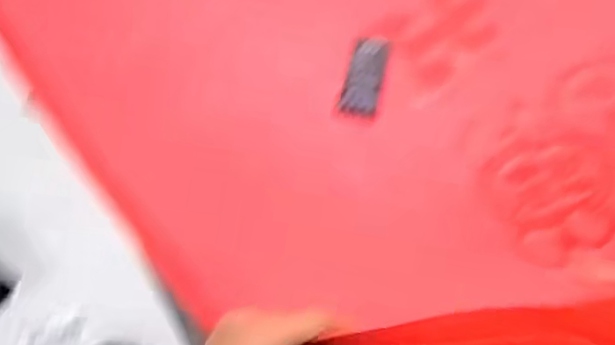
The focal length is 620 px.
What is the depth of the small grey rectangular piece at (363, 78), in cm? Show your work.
Opposite edges: (373, 37), (354, 117)
Real size ~ 7.9 cm
Size in the image = sqrt((373 - 354)**2 + (117 - 37)**2) = 82 px
Distance from the camera = focal length * real size / size in the image = 620 * 7.9 / 82 = 59.7 cm
